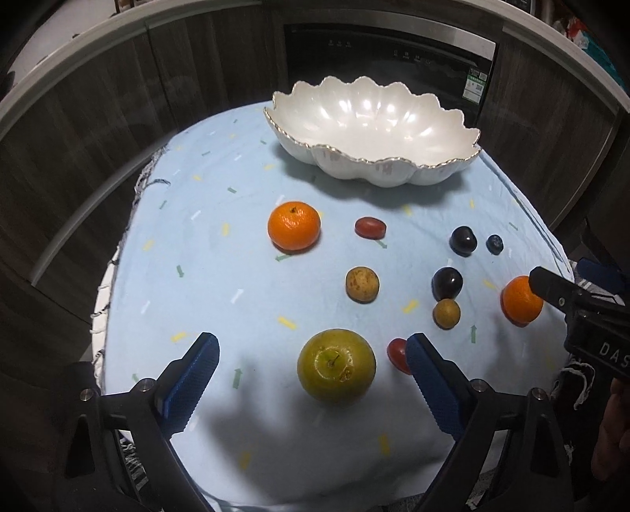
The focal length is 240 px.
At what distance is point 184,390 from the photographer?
2.75 inches

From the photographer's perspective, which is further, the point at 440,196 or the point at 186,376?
the point at 440,196

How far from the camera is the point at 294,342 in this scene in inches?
6.78

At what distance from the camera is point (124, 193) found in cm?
46.6

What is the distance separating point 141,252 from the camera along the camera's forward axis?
0.717 feet

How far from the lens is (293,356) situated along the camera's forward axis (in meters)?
0.167

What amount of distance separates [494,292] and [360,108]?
1.135 ft

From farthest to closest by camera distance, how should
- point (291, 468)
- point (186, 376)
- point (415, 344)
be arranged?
point (291, 468) → point (415, 344) → point (186, 376)

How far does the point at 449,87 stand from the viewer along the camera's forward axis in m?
0.372

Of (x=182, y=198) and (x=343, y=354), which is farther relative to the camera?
(x=182, y=198)

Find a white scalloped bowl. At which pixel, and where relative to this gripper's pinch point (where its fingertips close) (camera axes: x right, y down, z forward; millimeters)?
[393,163], offset (70, -123, 53)

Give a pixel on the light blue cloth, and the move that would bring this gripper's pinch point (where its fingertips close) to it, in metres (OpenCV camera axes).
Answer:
(221,275), offset (-0.080, -0.027, 0.074)

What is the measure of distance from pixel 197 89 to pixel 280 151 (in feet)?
1.438

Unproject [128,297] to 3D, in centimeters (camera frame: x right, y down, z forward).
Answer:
(-18.3, 3.0, 19.0)

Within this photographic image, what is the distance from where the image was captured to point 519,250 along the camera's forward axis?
204mm

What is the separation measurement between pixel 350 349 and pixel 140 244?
0.247 meters

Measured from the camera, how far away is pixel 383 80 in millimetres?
465

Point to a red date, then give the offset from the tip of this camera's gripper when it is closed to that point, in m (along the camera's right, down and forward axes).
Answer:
(370,227), offset (0.054, -0.071, 0.084)

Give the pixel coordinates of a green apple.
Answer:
[336,364]

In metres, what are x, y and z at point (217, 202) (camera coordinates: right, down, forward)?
(-0.107, -0.075, 0.255)

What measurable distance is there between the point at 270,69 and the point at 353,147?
1.952 feet

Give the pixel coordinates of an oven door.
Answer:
[389,54]

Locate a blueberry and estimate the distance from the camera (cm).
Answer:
(495, 243), 20.0 cm
